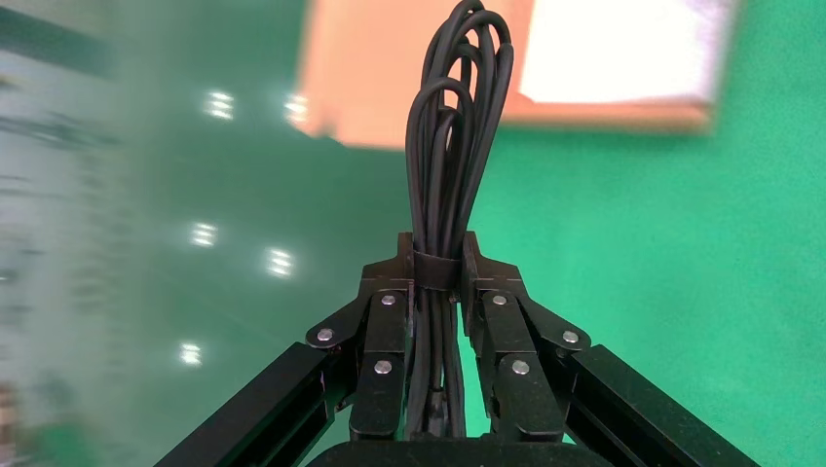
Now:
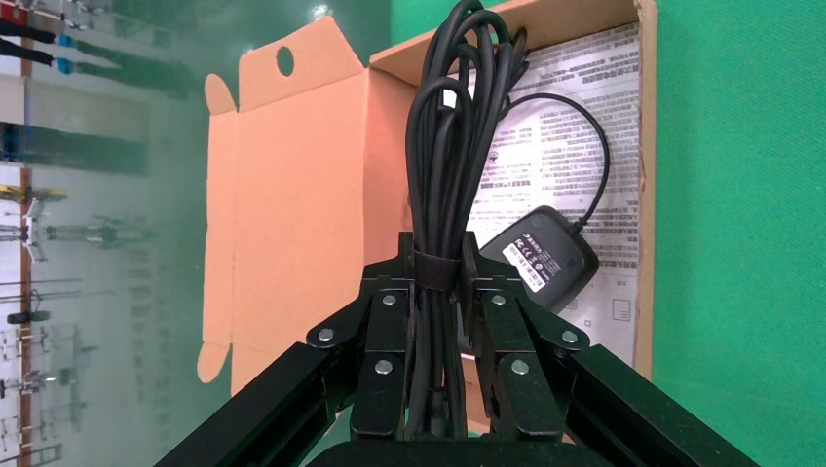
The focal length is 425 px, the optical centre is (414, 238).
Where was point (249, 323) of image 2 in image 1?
[354, 81]
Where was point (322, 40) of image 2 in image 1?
out of view
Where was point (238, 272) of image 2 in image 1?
[345, 39]
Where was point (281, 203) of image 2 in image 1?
out of view
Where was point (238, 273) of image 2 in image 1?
[345, 40]
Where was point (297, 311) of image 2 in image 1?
[410, 61]
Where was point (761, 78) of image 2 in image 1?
out of view
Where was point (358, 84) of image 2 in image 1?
out of view
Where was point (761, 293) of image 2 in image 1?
out of view
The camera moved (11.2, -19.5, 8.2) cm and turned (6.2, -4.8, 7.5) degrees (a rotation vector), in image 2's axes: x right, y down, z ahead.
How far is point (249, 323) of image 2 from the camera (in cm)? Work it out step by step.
Match in image 1: (354, 81)
Lens distortion: small
Corrected for the turn = (354, 81) rotated by (-6.2, 4.8, -7.5) degrees = (375, 139)
Disparity in y = 139 - 323 = -184 px
Pixels from centre = 139 - 238 = -99 px
Depth = (focal length × move down - pixels from centre × move ahead) / disparity = (425 × (-19.5) - (-99) × 8.2) / (-184) = (-8287.5 - (-811.8)) / (-184) = -7475.7 / (-184) = 40.6 cm
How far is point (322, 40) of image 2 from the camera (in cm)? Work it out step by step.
Match in image 1: out of view, so can't triangulate
Estimated depth ≈ 32.0 cm
